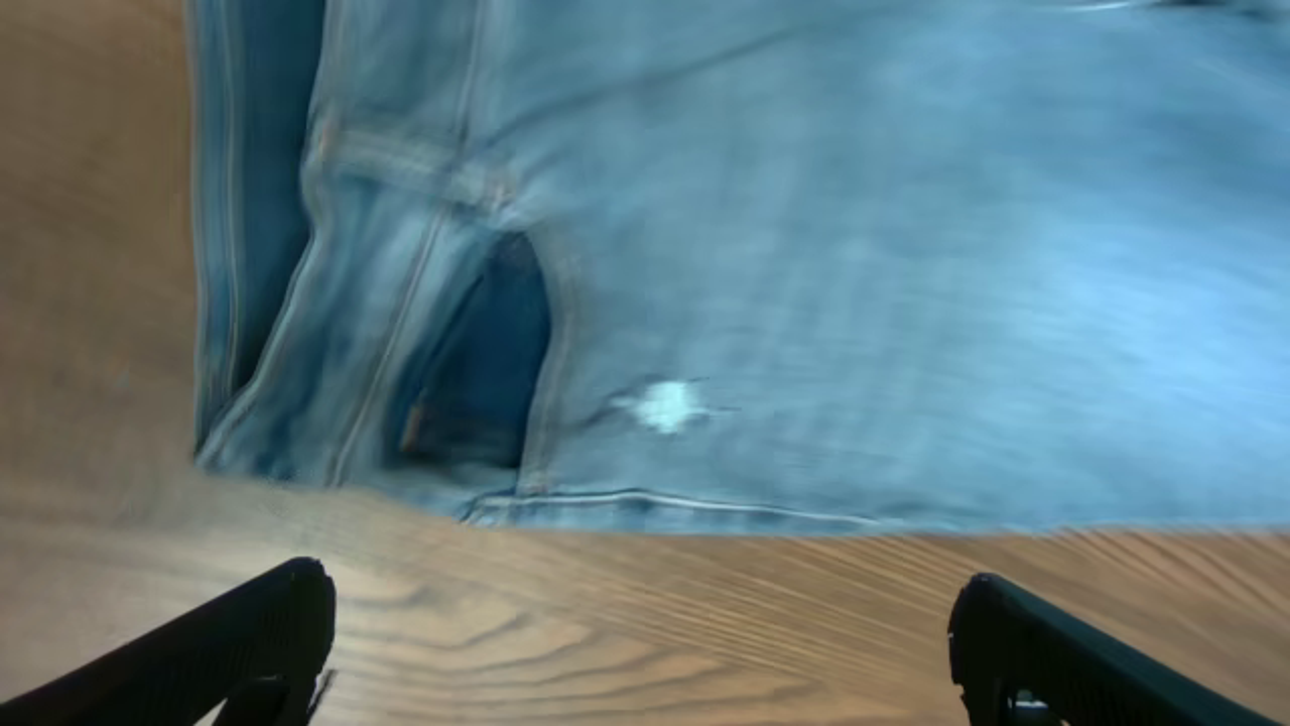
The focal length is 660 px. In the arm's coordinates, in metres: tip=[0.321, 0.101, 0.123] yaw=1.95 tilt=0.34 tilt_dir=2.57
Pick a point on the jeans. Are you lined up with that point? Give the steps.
Jeans: at (674, 265)
Spot straight below the gripper: (533, 362)
Gap right in the image ≈ 0.050 m
Gap up in the image ≈ 0.031 m
Image right, in the arm's axes = (cos(yaw), sin(yaw)) = (cos(1.95), sin(1.95)) = (-0.370, 0.929)
Image up, in the arm's axes = (-sin(yaw), cos(yaw)) = (-0.929, -0.370)
Move = gap right × image right + gap up × image up = 0.050 × (-0.370, 0.929) + 0.031 × (-0.929, -0.370) = (-0.047, 0.035) m
Goal = tip + move = (0.321, 0.101) + (-0.047, 0.035) = (0.274, 0.136) m
Distance to move = √((-0.047)² + 0.035²) = 0.059 m
Lined up (within 0.02 m)? 0.059 ≥ 0.02, so no
